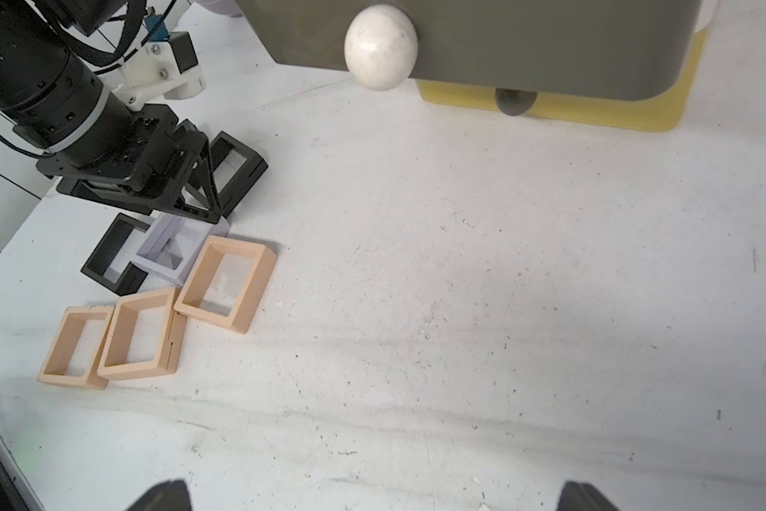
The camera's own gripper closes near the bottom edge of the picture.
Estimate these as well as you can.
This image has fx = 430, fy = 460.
Question: Which of these is nearer to the robot's fingertips: the white knob or the yellow bottom tier?
Answer: white knob

